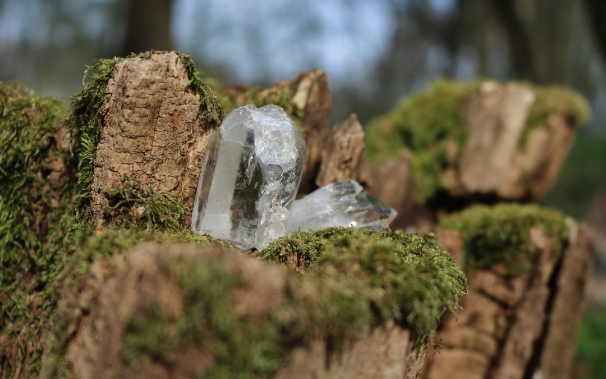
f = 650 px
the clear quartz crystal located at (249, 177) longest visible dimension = 60mm
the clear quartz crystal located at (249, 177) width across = 41mm
